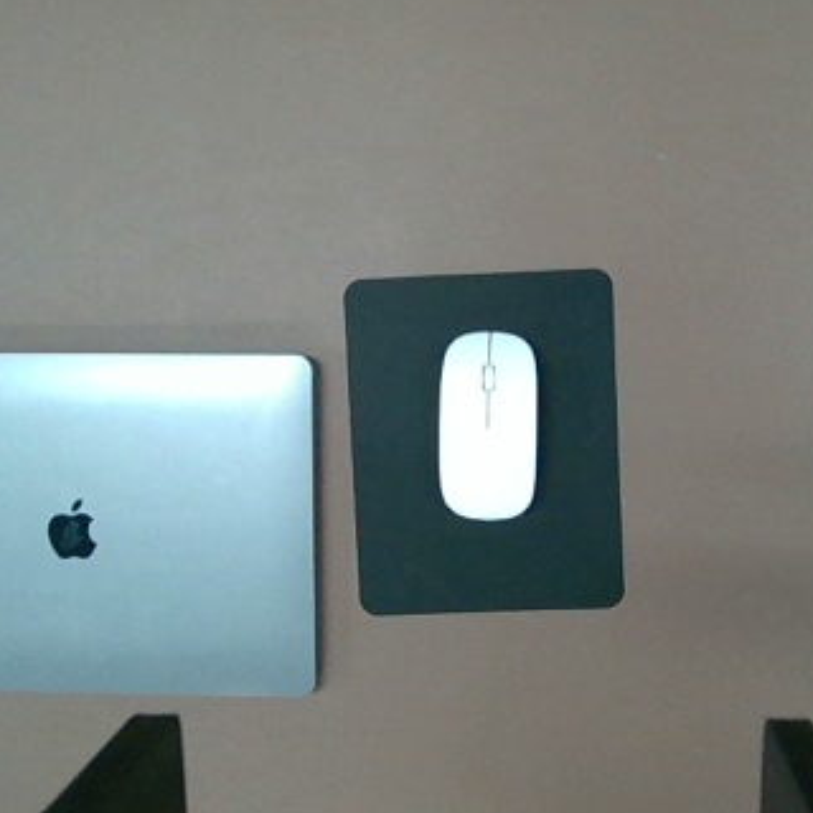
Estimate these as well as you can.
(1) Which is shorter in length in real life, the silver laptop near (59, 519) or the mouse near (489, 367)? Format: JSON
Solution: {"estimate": "mouse"}
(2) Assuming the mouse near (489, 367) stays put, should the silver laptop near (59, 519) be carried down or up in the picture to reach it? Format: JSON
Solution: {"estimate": "up"}
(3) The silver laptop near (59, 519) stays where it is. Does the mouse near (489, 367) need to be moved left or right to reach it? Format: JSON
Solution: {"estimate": "left"}
